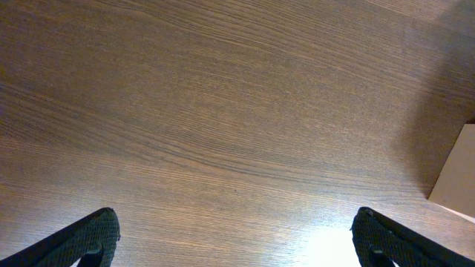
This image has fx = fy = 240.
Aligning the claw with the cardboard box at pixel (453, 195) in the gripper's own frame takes 320 mm right and 166 mm down.
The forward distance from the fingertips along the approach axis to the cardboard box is 209 mm.
